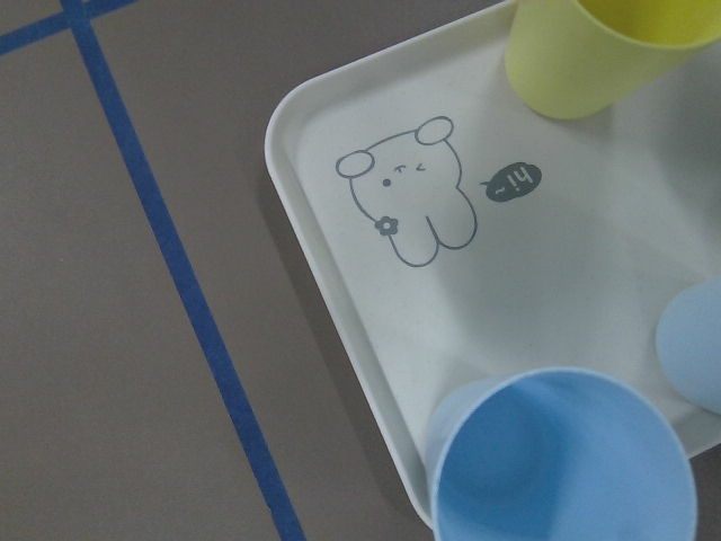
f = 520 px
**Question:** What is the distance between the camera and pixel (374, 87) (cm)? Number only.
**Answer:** 25.2

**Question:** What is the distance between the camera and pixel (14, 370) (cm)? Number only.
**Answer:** 23.3

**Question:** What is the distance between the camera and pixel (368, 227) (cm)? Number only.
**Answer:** 24.2

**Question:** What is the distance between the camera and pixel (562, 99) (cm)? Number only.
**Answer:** 22.7

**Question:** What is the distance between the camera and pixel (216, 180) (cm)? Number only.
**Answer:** 24.8

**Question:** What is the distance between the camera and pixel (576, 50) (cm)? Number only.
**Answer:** 18.6

